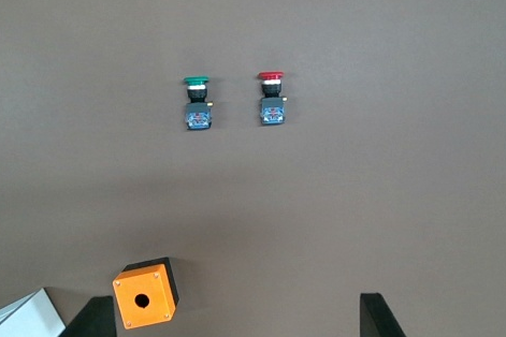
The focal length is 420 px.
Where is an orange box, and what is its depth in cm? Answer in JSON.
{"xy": [145, 292], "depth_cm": 62.0}
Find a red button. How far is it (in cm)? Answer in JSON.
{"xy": [271, 96], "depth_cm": 63.3}
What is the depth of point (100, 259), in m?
0.68
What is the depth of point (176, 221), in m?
0.67
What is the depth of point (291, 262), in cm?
67.6
